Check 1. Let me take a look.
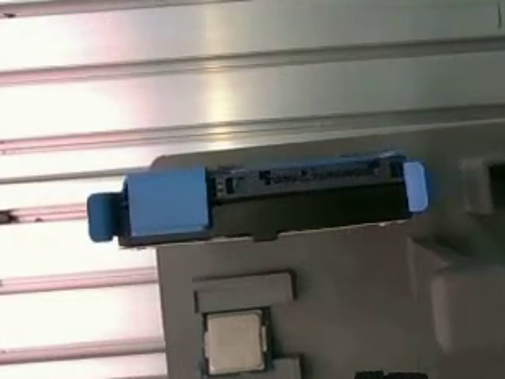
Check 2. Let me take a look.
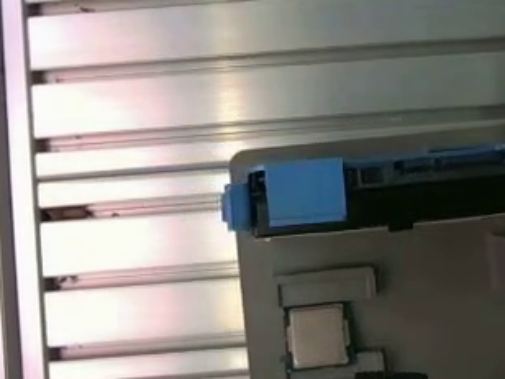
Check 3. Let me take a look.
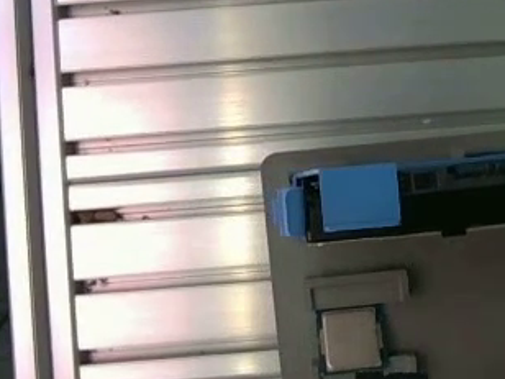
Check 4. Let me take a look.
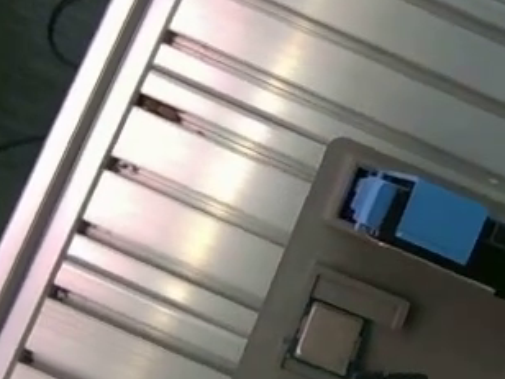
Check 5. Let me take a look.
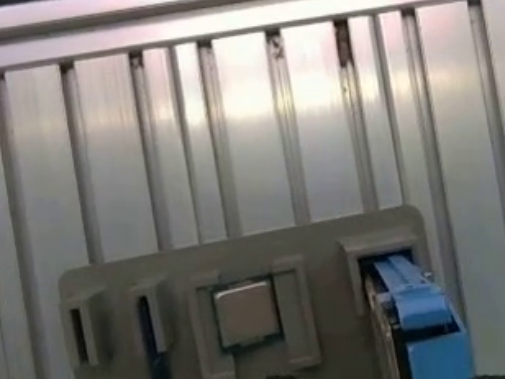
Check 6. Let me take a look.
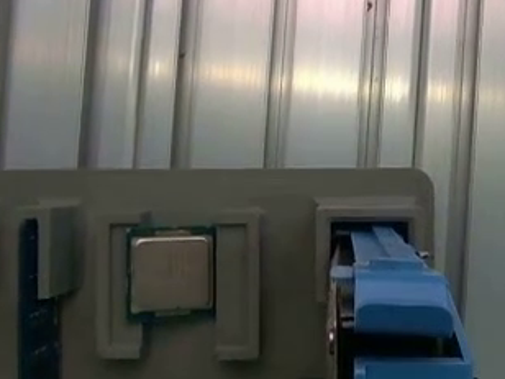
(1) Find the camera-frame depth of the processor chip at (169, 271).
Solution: The camera is separated from the processor chip at (169, 271) by 0.269 m.
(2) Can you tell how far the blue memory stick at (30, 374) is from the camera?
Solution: The blue memory stick at (30, 374) sits 0.268 m from the camera.
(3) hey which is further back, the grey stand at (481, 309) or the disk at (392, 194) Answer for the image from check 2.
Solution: Comparing the grey stand at (481, 309) with the disk at (392, 194), the object at greater depth is the grey stand.
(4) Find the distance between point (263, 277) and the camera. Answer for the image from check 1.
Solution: The distance between the camera and point (263, 277) comes out to 0.363 m.
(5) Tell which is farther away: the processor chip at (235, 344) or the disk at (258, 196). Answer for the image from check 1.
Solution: Ranking the processor chip at (235, 344) and the disk at (258, 196) by depth, the farther comes out as the processor chip.
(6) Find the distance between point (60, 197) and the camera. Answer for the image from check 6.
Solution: From the lens, point (60, 197) is about 0.281 m away.
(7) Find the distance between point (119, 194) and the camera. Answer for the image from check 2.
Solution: Along the camera's viewing axis, point (119, 194) is 0.392 m out.
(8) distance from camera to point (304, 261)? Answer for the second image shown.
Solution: Point (304, 261) sits 0.369 m from the camera.
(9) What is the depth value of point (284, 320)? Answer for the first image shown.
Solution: The distance from the camera to point (284, 320) is 0.371 m.
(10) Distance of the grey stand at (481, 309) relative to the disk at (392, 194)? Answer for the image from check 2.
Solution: The segment joining the disk at (392, 194) and the grey stand at (481, 309) has a length of 0.175 m.
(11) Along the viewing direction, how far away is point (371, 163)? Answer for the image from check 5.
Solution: The camera is separated from point (371, 163) by 0.372 m.
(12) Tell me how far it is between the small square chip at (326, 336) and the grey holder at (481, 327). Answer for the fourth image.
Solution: The real-world distance between the small square chip at (326, 336) and the grey holder at (481, 327) is approximately 0.088 m.
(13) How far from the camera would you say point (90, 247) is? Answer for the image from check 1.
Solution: The z-distance from the camera to point (90, 247) is 0.394 m.
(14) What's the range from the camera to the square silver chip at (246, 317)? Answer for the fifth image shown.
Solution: The square silver chip at (246, 317) sits 0.364 m from the camera.
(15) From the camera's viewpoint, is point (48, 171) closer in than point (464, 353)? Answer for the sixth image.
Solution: no
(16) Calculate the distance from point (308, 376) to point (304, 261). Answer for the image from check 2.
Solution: As the crow flies, point (308, 376) to point (304, 261) is 0.062 m.
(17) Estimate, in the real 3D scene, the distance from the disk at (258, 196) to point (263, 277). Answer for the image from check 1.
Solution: Straight-line distance, the disk at (258, 196) to point (263, 277): 0.146 m.
